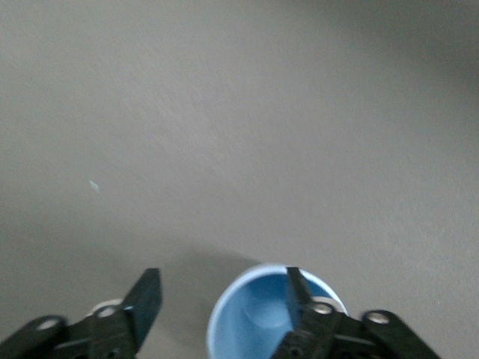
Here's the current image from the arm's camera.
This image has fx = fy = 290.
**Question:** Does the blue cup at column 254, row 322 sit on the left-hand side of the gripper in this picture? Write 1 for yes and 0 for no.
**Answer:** 0

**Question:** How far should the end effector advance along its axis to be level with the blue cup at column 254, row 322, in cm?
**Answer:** Something like 7.0 centimetres.

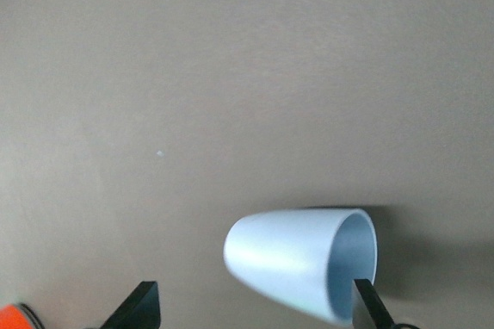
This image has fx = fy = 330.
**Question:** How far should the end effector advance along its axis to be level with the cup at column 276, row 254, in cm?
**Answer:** Something like 6.5 centimetres.

